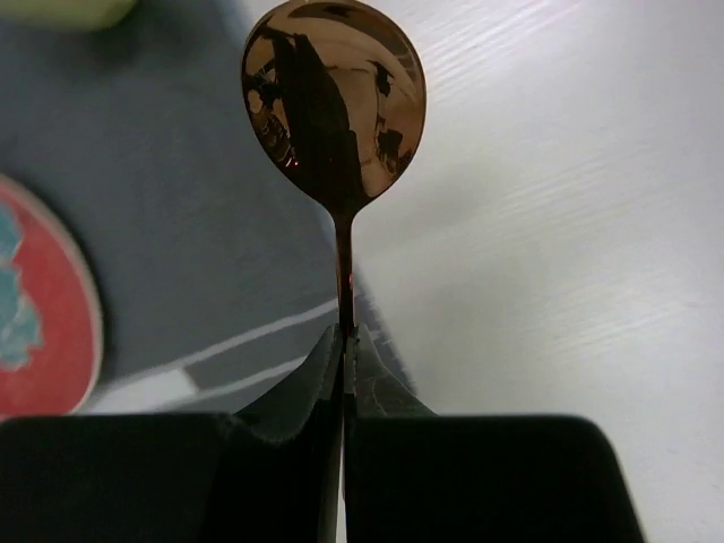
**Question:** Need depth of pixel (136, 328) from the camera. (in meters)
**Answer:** 0.341 meters or so.

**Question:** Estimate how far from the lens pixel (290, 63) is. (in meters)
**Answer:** The depth is 0.106 meters.

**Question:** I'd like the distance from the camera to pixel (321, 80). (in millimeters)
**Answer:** The depth is 107 millimeters.

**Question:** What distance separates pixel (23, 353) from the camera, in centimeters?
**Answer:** 37.4 centimeters or so.

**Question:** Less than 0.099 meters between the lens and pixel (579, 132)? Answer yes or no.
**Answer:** no

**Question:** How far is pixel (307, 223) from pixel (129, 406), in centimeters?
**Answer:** It comes to 22.9 centimeters.

